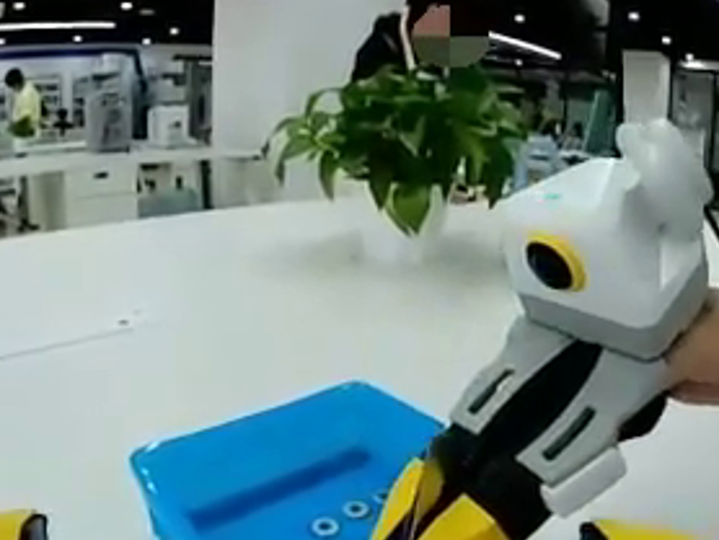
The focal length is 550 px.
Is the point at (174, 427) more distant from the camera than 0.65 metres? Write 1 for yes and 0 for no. 0
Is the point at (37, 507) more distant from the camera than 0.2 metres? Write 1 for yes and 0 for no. 1
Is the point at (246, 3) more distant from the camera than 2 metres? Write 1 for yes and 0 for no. 1
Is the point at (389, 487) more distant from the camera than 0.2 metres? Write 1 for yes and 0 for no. 1
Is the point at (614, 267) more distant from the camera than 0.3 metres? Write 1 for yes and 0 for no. 0
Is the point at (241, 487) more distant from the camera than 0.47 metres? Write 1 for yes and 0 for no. 0
